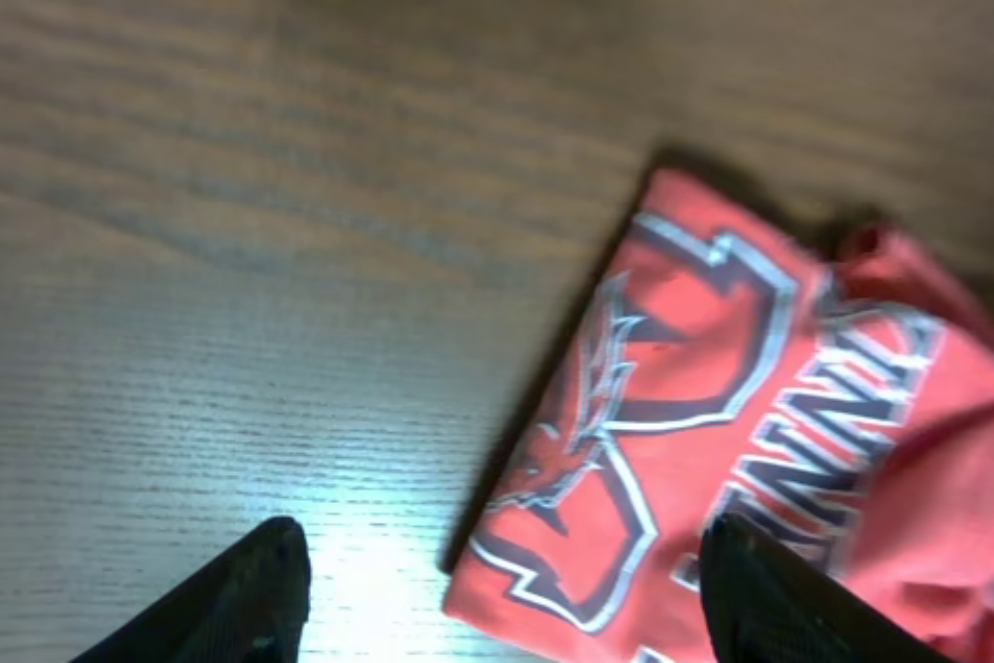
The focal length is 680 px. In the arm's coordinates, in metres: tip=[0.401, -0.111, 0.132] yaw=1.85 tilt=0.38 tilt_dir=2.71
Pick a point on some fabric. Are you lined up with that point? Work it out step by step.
Fabric: at (801, 393)
Going straight down, the gripper lands at: (400, 341)
Gap right in the image: about 0.124 m
Gap up in the image: about -0.013 m
Image right, in the arm's axes = (cos(yaw), sin(yaw)) = (cos(1.85), sin(1.85)) = (-0.276, 0.961)
Image up, in the arm's axes = (-sin(yaw), cos(yaw)) = (-0.961, -0.276)
Move = gap right * image right + gap up * image up = 0.124 * (-0.276, 0.961) + (-0.013) * (-0.961, -0.276) = (-0.022, 0.123) m
New position = tip + move = (0.401, -0.111) + (-0.022, 0.123) = (0.379, 0.012) m
Distance to move = sqrt((-0.022)^2 + 0.123^2) = 0.125 m
Lined up (within 0.02 m)? 0.125 >= 0.02, so no
